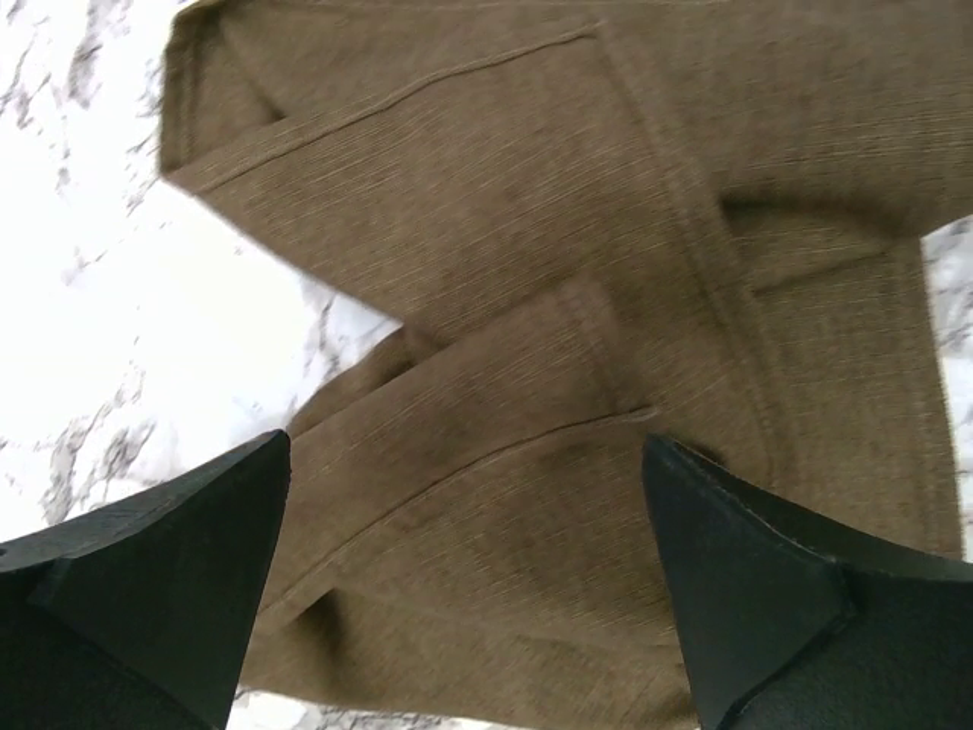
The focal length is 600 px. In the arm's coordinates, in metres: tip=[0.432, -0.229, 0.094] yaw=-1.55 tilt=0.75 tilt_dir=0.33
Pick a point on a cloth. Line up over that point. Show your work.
Cloth: at (636, 219)
Going straight down, the gripper lands at: (486, 428)
Gap right in the picture ≈ 0.038 m
Gap up in the picture ≈ 0.057 m
Picture right, in the arm's axes = (cos(yaw), sin(yaw)) = (cos(-1.55), sin(-1.55)) = (0.021, -1.000)
Picture up, in the arm's axes = (-sin(yaw), cos(yaw)) = (1.000, 0.021)
Move = gap right × picture right + gap up × picture up = 0.038 × (0.021, -1.000) + 0.057 × (1.000, 0.021) = (0.058, -0.037) m
New position = tip + move = (0.432, -0.229) + (0.058, -0.037) = (0.490, -0.266) m
Distance to move = √(0.058² + (-0.037)²) = 0.069 m
Lined up before moving (within 0.02 m)? 0.069 ≥ 0.02, so no
